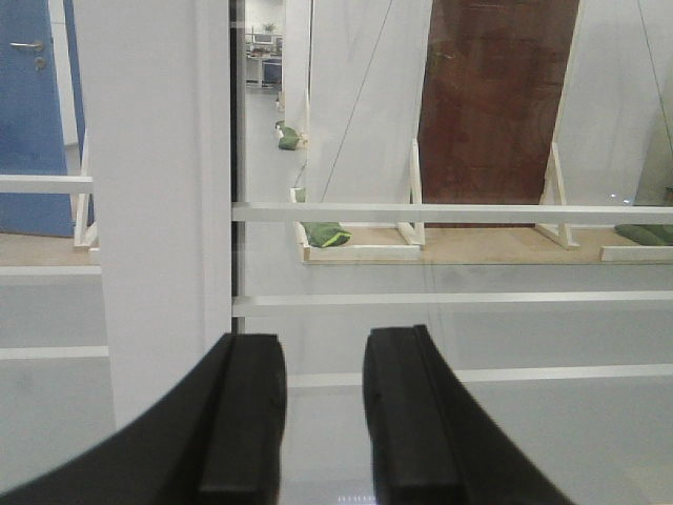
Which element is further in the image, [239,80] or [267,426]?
[239,80]

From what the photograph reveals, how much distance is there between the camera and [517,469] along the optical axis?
73 millimetres

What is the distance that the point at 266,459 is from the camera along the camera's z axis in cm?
7.9

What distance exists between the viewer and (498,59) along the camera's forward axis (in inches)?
13.16

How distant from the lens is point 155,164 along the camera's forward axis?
312 millimetres

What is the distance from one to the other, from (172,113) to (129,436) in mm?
254

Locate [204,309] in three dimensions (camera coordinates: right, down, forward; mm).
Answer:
(-85, 52, 351)

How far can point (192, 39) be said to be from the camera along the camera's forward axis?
290 mm

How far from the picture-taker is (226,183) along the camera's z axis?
1.056 feet

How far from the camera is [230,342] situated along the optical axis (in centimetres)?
10.9

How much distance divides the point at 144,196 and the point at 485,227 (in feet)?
0.748

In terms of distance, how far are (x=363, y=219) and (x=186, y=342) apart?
14.6 centimetres

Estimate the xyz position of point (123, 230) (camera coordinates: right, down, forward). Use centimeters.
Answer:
(-13.0, -0.1, 32.7)

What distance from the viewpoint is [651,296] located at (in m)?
0.394

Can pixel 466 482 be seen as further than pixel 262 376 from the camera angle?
No

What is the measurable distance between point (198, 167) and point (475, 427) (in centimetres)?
26.4

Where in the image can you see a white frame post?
(159, 210)

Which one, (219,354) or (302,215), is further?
(302,215)
